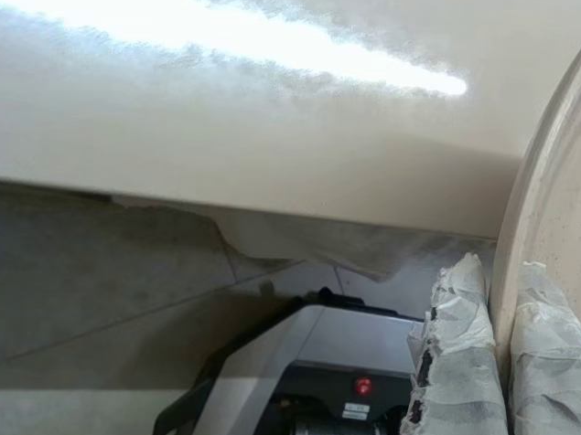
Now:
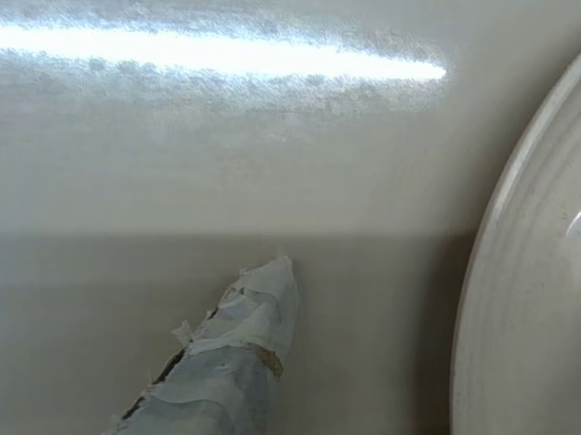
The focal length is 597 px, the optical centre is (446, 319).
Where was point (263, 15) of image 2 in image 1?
out of view
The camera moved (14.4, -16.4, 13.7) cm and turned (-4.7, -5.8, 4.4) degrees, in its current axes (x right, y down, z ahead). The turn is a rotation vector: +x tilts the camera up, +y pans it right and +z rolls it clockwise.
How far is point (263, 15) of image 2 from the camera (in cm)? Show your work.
Same point in image 1: out of view, so can't triangulate
Depth by eye ≈ 11.7 cm
